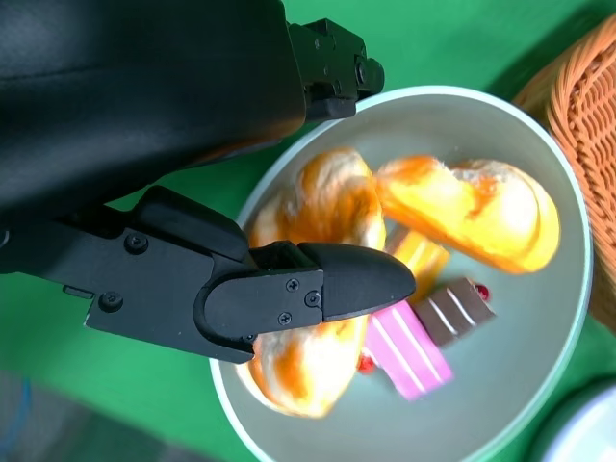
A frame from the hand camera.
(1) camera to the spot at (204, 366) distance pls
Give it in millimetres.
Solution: 250 mm.
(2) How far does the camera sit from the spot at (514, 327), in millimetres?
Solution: 230 mm.
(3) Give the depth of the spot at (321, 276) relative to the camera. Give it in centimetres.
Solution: 11.4 cm.
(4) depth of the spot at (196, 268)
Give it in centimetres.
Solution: 10.0 cm.
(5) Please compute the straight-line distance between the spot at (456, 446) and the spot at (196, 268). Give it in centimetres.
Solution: 19.3 cm.
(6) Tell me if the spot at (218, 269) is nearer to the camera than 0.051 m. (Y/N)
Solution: N.
